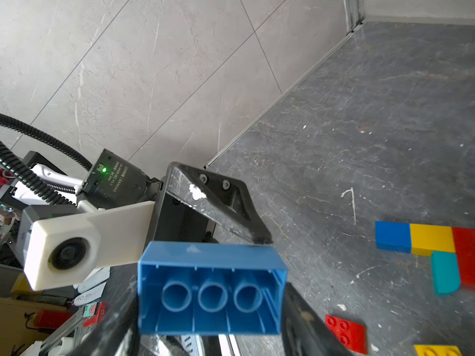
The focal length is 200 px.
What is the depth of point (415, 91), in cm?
39.9
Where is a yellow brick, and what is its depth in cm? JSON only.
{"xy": [431, 238], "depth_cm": 26.6}
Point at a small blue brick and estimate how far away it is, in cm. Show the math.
Position in the image: (392, 233)
Opposite edges: (392, 250), (394, 223)
Span in pixels = √((394 - 392)² + (250 - 223)²) = 27 px
True span ≈ 3.8 cm
Distance = focal length · true span / span in pixels = 200 · 3.8 / 27 = 28.1 cm
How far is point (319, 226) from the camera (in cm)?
38.5
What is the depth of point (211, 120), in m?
0.696
